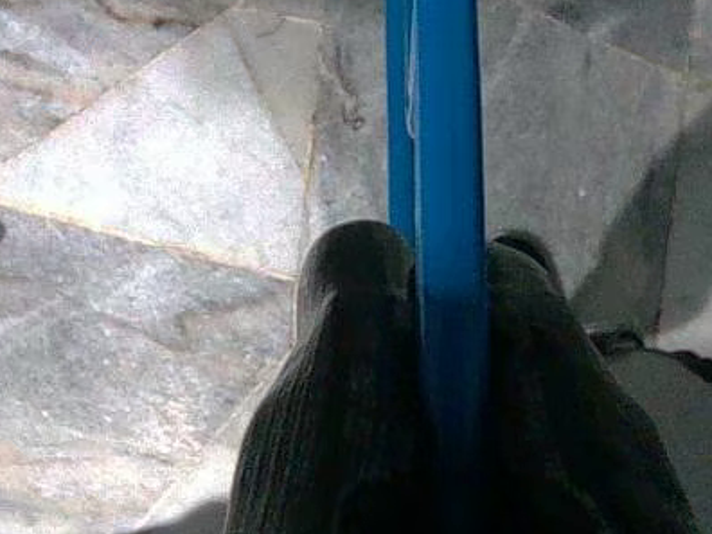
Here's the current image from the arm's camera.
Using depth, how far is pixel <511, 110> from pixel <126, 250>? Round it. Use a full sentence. From pixel <511, 110> to pixel <126, 250> it is 0.35m.
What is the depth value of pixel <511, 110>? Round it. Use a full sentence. In this image, the depth of pixel <511, 110> is roughly 0.60m.
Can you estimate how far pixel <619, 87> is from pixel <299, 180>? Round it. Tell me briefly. Straight-line distance, pixel <299, 180> to pixel <619, 87>: 0.28m.
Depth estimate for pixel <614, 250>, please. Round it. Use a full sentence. The camera sees pixel <614, 250> at a depth of 0.61m.
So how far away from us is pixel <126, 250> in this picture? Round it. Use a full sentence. The camera depth at pixel <126, 250> is 0.65m.
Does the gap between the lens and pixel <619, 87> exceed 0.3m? Yes
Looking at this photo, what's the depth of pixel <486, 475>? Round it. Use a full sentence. Measured from the camera, pixel <486, 475> is 0.06m away.
